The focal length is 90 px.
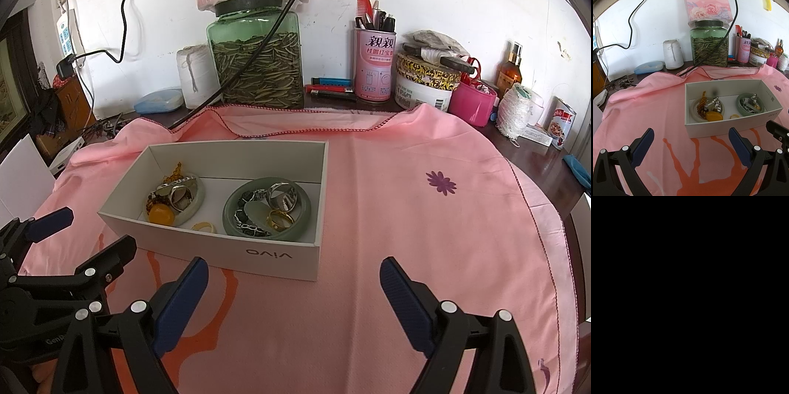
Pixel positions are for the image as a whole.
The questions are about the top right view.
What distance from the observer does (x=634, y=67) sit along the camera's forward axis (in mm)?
390

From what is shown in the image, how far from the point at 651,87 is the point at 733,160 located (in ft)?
0.799

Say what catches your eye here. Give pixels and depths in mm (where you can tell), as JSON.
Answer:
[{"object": "small yellow ring", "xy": [735, 115]}, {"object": "white cardboard box", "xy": [726, 127], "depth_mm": 126}, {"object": "amber stone", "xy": [714, 116], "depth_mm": 153}, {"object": "green jade bangle", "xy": [740, 108]}, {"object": "white thread spool", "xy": [673, 54]}, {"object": "pale bangle", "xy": [696, 116]}]

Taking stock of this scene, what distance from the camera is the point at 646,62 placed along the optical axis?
1.256 ft

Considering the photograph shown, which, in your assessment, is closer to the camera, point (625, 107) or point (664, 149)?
point (664, 149)

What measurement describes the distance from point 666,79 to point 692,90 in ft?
0.281

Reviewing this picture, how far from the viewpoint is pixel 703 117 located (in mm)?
160

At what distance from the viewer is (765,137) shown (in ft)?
0.397

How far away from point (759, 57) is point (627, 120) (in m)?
0.516

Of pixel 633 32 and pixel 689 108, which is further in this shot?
pixel 633 32

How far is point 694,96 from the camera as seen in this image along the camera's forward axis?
0.202 metres

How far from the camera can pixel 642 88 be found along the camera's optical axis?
22.7cm

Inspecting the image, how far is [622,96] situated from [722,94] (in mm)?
276

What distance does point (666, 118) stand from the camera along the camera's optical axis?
0.182 meters

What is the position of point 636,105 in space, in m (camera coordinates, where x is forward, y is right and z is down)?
(0.221, -0.149, 0.019)

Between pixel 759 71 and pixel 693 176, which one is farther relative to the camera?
pixel 759 71

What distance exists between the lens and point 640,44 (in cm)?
31.6

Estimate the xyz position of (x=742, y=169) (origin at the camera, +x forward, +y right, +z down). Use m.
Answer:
(0.094, 0.079, 0.108)
